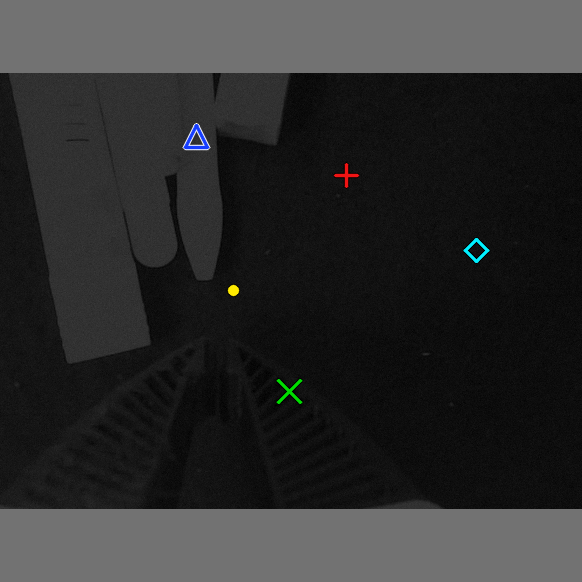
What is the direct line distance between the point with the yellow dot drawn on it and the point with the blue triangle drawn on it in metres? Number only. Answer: 0.041
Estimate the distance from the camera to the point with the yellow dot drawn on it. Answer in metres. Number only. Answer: 0.140
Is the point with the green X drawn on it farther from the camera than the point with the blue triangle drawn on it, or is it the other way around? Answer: point with the blue triangle drawn on it
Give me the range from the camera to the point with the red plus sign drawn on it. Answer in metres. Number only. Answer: 0.143
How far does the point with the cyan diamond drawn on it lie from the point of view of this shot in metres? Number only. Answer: 0.144
